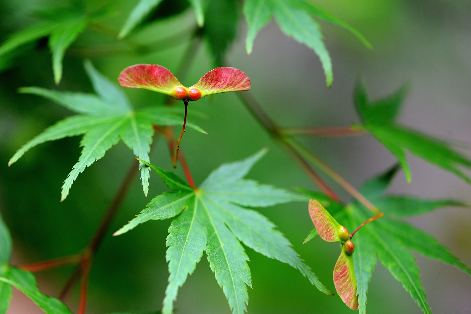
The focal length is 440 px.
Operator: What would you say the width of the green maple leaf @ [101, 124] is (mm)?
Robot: ~48 mm
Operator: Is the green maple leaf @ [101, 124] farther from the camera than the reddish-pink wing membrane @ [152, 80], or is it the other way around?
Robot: the green maple leaf
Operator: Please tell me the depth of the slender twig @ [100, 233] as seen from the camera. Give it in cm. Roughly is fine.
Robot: ~14 cm
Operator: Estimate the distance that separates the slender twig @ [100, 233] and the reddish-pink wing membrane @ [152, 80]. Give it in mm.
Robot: ~65 mm
